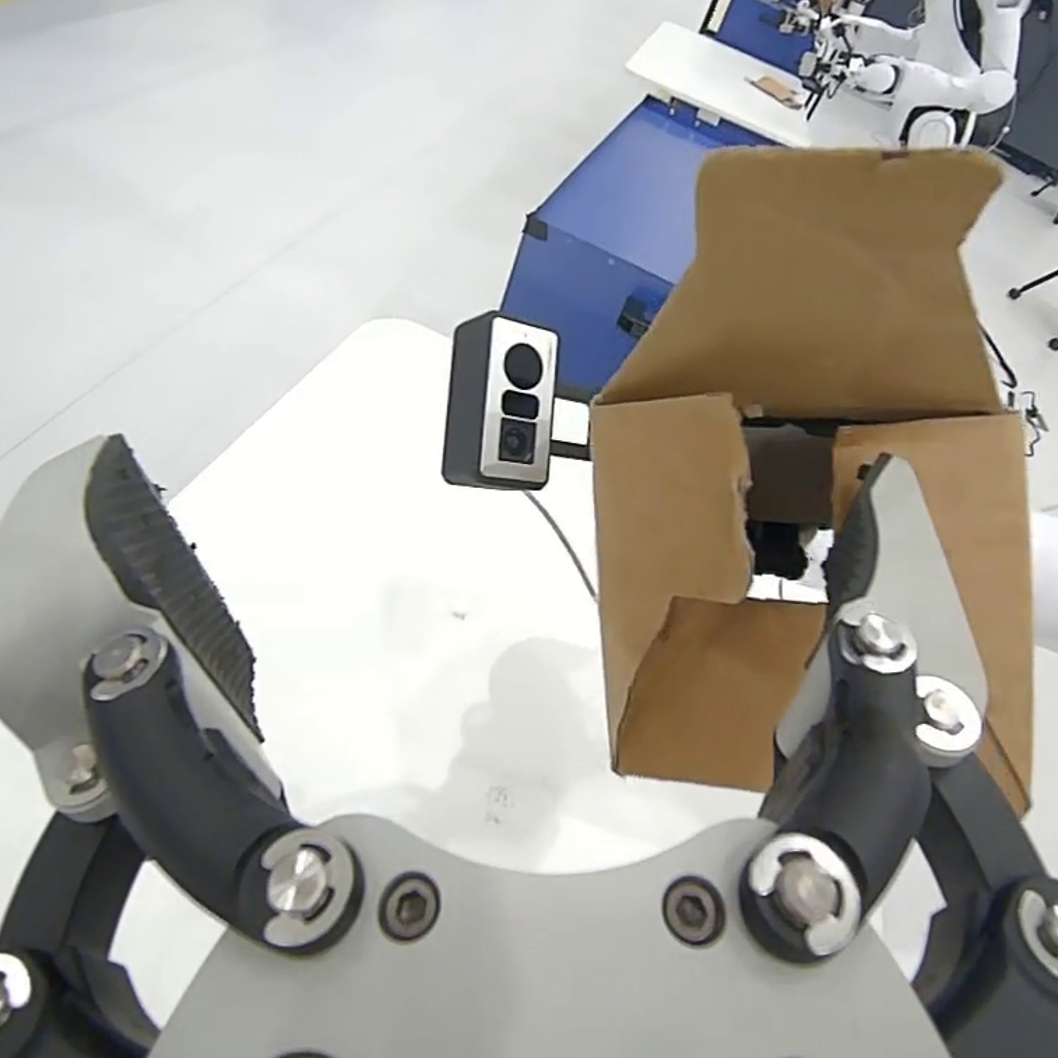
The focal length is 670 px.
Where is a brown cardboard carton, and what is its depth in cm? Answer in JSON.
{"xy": [823, 295], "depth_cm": 10.1}
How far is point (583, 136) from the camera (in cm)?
316.7
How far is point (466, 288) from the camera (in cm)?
202.0
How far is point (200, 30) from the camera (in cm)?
272.0
